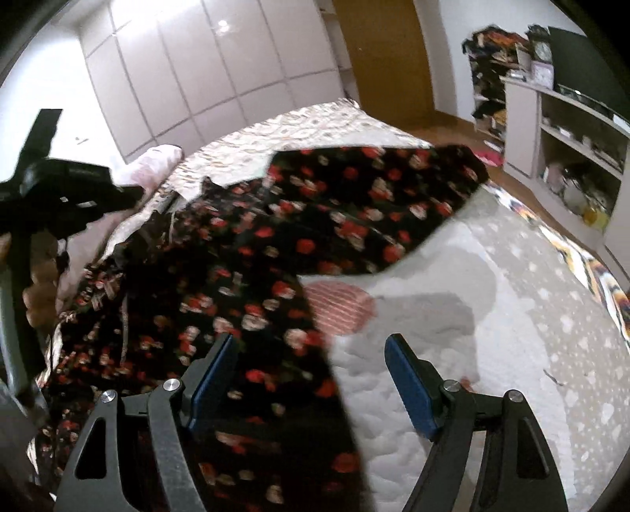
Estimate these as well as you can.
Distance of the pale patterned cover near column 512, row 315 from the lens? In centimeters, please. -> 14.4 cm
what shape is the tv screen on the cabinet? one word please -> rectangular
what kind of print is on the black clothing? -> red and cream flowers
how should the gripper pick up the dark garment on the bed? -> pinch a fold of the fabric gently and lift slowly so it doesn't snag.
